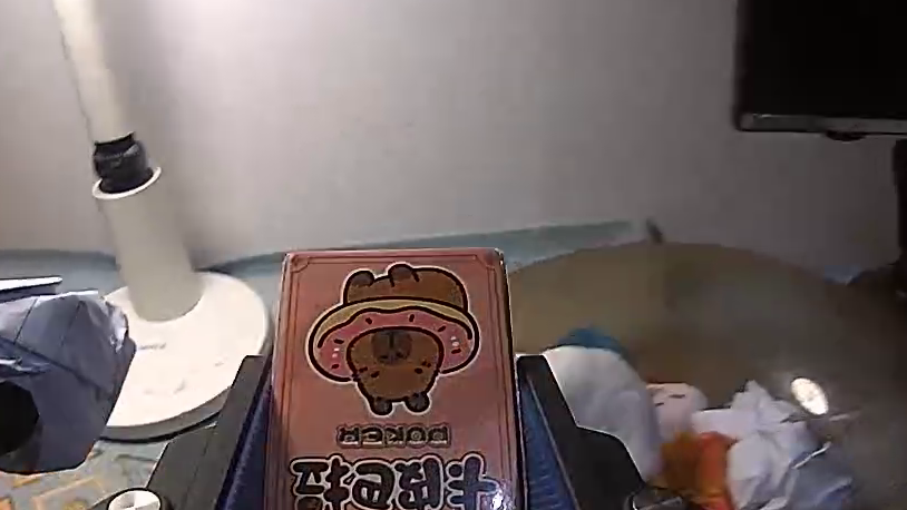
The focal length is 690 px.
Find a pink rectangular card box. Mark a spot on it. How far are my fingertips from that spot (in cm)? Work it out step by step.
Where the fingertips would meet: pixel (391, 382), depth ≈ 12.9 cm
Pink rectangular card box: pixel (393, 448), depth ≈ 10.1 cm
Ahead = object depth - fingertip depth = 10.1 - 12.9 = -2.8 cm
Right of the fingertips ≈ 0.0 cm
Down from the fingertips ≈ 0.3 cm
Total distance = √(ahead² + right² + down²) = √((-2.8)² + 0.0² + 0.3²) = 2.8 cm
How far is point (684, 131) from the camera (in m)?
0.408
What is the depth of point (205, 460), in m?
0.090
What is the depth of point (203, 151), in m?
0.479
